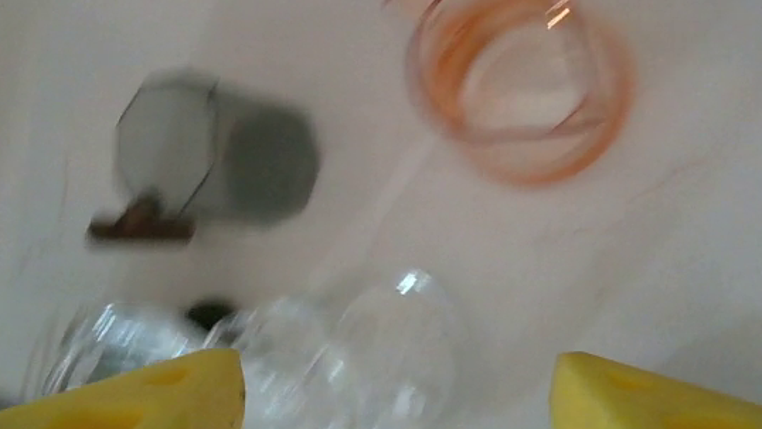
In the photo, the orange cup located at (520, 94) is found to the right of the gripper.
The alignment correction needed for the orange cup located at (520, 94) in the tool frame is 7.1 centimetres to the right and 2.8 centimetres down.
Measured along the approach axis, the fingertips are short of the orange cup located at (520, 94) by 23.8 centimetres.
